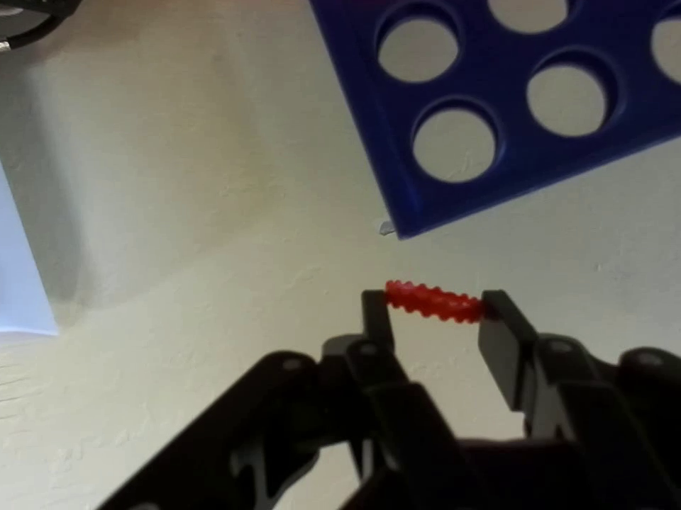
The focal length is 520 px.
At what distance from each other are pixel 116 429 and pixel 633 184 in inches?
15.13

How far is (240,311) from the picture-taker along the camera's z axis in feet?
1.175

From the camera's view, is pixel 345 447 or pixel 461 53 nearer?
pixel 461 53

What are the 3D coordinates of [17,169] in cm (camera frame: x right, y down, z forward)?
(-23.5, -6.2, 38.0)

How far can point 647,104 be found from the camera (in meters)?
0.141

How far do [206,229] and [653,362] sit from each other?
0.298 meters

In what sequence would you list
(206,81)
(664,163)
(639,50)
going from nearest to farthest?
1. (639,50)
2. (664,163)
3. (206,81)

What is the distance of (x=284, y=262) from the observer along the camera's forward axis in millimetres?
355

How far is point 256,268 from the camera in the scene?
0.357m

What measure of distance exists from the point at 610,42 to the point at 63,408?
0.394 m

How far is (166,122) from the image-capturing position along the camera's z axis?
0.368 meters

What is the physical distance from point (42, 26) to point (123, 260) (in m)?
0.162

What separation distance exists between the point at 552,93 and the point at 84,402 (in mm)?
385

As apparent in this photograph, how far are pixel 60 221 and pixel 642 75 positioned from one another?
368mm

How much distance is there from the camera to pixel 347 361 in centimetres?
12.3

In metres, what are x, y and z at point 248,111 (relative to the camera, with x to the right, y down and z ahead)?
(-0.064, -0.099, 0.361)

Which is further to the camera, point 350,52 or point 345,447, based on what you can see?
point 345,447

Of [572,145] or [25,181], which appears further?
[25,181]

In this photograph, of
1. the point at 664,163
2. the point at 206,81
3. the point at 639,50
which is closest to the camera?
the point at 639,50

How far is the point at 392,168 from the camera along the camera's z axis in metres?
0.152

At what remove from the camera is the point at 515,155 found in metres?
0.148

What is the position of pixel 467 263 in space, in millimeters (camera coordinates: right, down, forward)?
(83, 6, 339)

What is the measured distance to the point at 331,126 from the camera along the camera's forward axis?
1.161 feet
